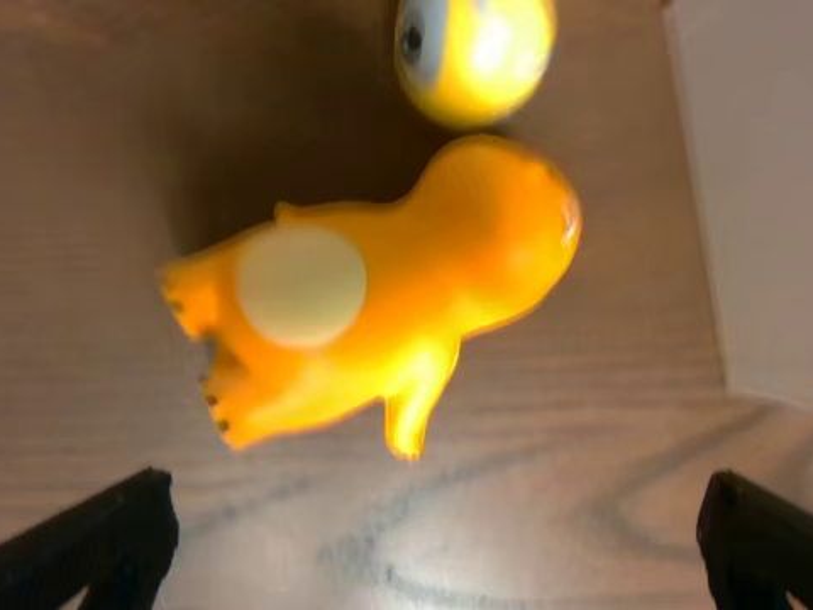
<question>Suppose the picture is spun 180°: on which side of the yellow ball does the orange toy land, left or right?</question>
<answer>right</answer>
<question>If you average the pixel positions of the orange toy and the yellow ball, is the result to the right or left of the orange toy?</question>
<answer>right</answer>
